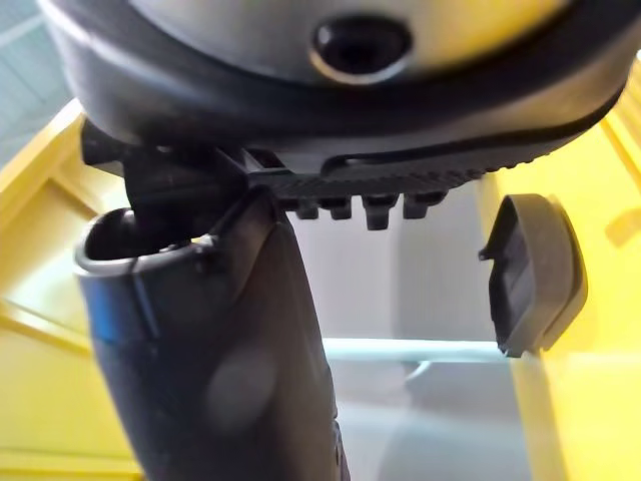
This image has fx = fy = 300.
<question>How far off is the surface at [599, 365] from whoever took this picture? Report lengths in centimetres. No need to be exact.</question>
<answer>14 cm</answer>
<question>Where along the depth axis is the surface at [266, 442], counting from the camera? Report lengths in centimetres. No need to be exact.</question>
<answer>6 cm</answer>
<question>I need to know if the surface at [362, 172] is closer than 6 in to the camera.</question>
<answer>yes</answer>
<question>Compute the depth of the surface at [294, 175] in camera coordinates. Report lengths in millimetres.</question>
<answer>70 mm</answer>
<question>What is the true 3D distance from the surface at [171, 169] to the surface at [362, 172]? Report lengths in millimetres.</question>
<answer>40 mm</answer>
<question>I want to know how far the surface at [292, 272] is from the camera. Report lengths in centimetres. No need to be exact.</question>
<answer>7 cm</answer>
